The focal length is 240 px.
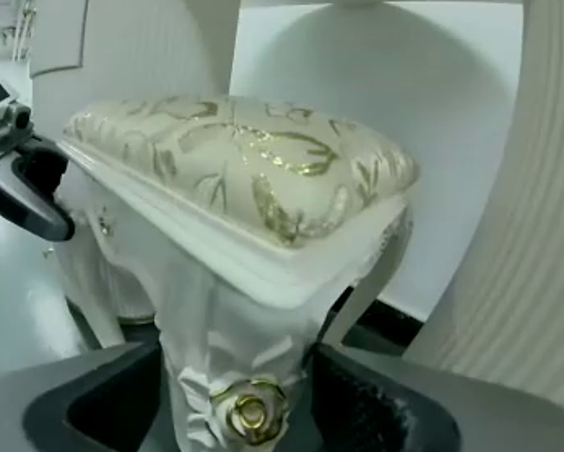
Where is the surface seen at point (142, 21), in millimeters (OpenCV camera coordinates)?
(-174, -272, 232)

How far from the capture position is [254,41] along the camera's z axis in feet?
1.96

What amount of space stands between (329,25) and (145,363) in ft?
2.23

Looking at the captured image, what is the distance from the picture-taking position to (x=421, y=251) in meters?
0.51

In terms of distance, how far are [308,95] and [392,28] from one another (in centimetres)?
24.1

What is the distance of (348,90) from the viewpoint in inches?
19.92

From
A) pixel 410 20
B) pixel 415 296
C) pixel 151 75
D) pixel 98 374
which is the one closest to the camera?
pixel 98 374

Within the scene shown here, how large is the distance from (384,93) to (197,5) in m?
0.39

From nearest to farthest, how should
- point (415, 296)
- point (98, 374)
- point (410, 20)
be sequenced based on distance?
point (98, 374) → point (410, 20) → point (415, 296)

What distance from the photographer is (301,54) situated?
0.54m

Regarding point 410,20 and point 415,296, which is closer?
point 410,20

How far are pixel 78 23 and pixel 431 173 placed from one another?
63.9 centimetres

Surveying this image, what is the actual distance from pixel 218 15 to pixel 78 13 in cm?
21.0

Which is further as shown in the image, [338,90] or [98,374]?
[338,90]

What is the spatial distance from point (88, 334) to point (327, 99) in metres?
0.70

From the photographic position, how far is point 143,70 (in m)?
0.27

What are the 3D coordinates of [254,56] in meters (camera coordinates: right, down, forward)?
(-0.065, -0.481, 0.608)

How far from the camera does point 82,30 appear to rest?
0.20 m

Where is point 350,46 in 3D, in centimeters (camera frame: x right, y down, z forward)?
(16.4, -39.5, 47.3)

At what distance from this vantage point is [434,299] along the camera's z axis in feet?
1.68

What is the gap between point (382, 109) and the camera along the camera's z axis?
0.48 meters

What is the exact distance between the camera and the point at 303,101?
1.875 ft

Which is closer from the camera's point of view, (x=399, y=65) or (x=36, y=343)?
(x=36, y=343)
